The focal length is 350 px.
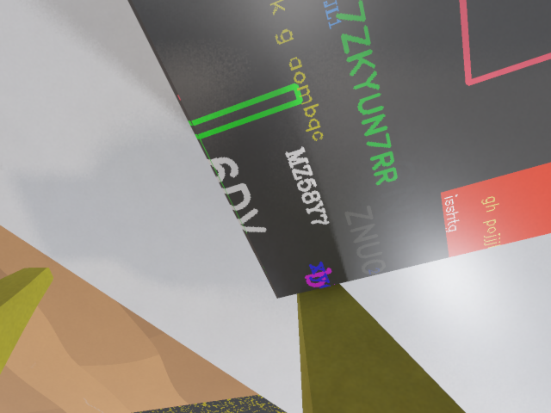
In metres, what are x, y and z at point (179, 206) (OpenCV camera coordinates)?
(-0.027, 0.000, 0.100)

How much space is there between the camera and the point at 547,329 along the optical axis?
4.86 inches

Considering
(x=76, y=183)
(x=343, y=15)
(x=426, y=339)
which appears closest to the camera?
(x=343, y=15)

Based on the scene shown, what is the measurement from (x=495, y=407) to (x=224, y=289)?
0.428ft

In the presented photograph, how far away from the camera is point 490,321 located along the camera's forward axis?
0.122 metres

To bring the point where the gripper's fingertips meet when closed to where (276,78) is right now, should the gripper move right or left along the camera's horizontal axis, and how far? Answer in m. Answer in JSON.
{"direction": "right", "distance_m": 0.025}

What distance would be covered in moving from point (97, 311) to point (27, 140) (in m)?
0.065

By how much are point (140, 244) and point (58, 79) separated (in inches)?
1.96

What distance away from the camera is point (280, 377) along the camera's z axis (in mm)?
142

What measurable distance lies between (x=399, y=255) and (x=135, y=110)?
69mm

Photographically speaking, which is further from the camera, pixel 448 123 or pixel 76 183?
pixel 76 183

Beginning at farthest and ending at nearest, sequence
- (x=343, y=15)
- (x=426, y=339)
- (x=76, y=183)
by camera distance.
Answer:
(x=426, y=339) → (x=76, y=183) → (x=343, y=15)

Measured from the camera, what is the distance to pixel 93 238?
10.7 centimetres

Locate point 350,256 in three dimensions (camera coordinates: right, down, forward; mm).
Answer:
(14, 10, 67)

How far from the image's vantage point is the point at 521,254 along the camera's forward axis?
106 mm

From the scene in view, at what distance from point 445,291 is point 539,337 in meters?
0.045

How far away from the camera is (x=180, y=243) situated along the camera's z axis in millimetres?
107

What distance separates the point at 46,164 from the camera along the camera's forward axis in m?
0.094

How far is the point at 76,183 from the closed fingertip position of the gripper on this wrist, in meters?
0.039

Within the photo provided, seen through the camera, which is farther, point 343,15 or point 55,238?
point 55,238

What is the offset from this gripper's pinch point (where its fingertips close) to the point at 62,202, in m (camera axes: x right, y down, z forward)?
(-0.036, -0.017, 0.014)

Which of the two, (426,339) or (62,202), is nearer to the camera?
(62,202)

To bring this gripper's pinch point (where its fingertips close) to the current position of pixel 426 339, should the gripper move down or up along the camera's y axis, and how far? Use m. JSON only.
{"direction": "down", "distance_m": 0.033}

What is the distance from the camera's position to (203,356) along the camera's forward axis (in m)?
0.136

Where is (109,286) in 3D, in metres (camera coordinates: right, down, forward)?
(-0.056, 0.027, 0.117)

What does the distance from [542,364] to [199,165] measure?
14.8 centimetres

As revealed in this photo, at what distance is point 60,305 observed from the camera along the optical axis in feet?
0.405
